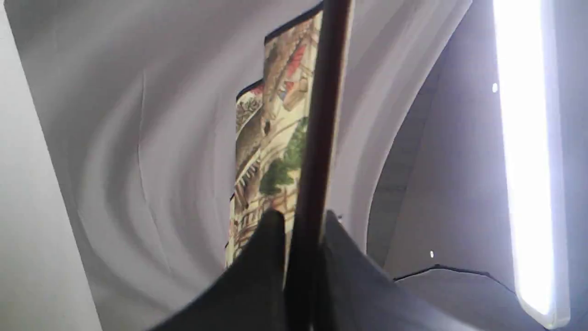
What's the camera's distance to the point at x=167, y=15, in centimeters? 111.3 cm
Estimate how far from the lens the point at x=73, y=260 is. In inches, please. 18.4 in
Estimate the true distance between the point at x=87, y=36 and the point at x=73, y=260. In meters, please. 0.809 m
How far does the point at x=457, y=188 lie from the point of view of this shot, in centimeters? 293.6 cm
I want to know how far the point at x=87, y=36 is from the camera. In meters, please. 1.102 m
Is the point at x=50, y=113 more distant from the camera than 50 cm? Yes
